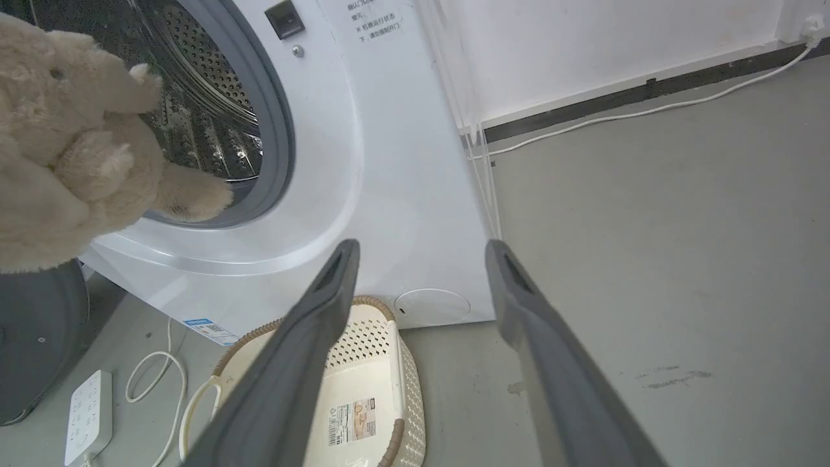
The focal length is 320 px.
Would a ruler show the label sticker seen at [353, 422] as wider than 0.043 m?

Yes.

